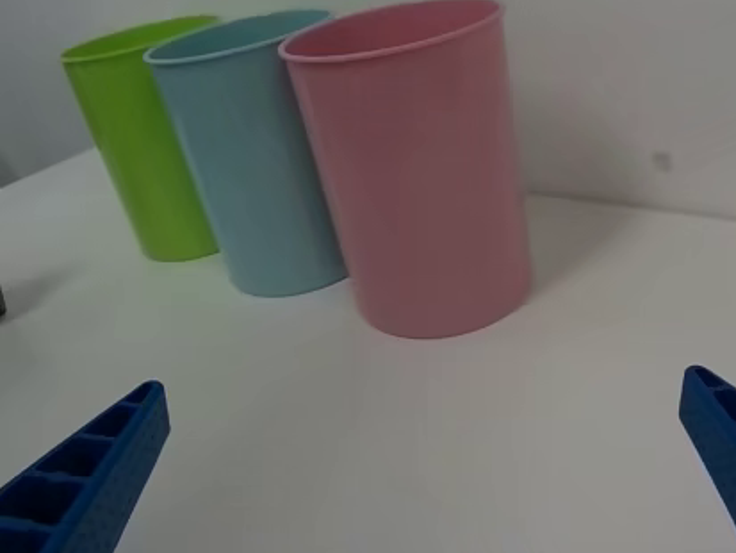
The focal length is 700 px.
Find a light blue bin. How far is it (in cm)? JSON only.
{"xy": [250, 152], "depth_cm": 54.5}
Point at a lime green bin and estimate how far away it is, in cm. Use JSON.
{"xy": [141, 134], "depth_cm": 64.9}
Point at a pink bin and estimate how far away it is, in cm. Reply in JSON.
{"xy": [419, 165], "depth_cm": 44.9}
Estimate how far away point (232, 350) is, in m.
0.556
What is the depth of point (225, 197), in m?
0.574
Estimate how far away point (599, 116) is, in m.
0.594
